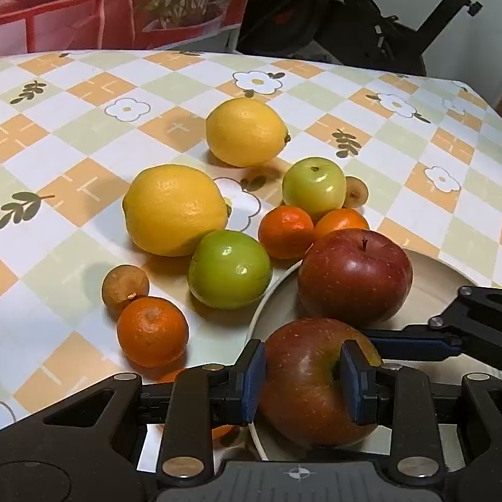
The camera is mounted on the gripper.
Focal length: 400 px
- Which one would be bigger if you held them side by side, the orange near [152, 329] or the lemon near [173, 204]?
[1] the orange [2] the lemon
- 2
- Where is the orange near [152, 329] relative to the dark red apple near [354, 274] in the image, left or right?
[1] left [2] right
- 1
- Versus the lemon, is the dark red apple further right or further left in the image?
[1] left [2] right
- 2
